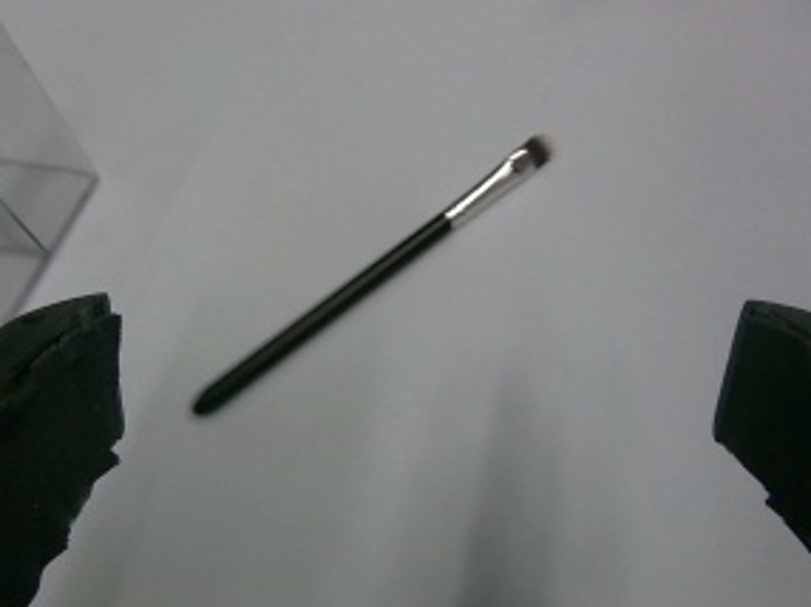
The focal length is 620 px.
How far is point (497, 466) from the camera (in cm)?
17.0
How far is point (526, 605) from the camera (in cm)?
15.0
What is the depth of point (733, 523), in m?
0.156
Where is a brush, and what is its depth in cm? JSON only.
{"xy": [370, 279], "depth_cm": 20.4}
